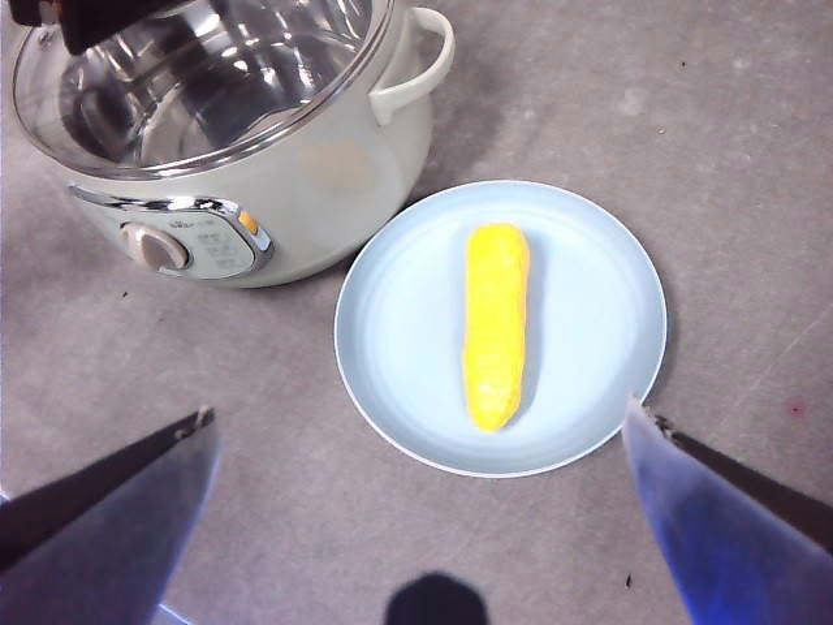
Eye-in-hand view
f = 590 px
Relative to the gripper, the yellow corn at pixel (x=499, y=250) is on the right.
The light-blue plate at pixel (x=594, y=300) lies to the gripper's right.
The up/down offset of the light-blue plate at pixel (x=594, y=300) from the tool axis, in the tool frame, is 5.6 cm down.
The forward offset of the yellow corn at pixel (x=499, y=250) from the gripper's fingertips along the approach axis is 23.2 cm.
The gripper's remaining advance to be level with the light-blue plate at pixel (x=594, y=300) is 23.3 cm.
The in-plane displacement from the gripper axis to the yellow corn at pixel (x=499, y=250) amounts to 4.5 cm right and 2.3 cm down.
